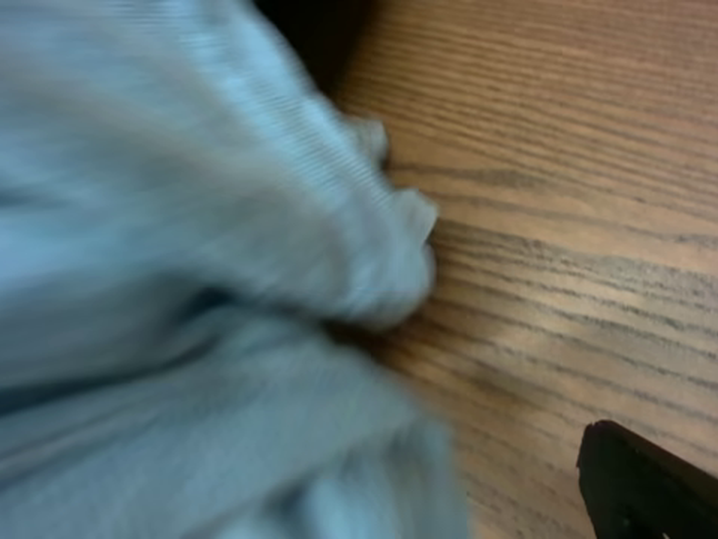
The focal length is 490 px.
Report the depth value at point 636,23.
About 18.5 cm from the camera.

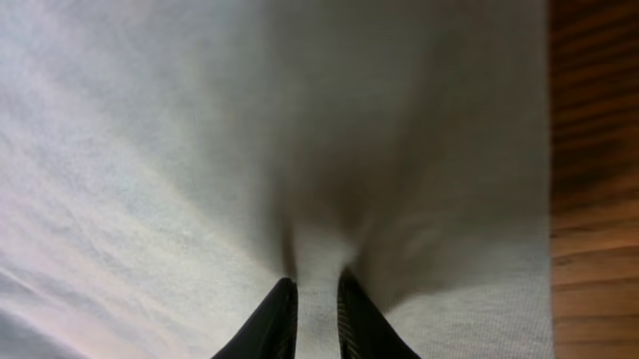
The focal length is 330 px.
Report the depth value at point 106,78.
About 7.8 cm from the camera.

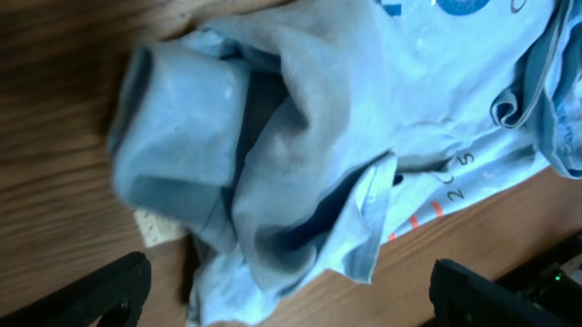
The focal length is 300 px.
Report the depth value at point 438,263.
About 9.2 cm from the camera.

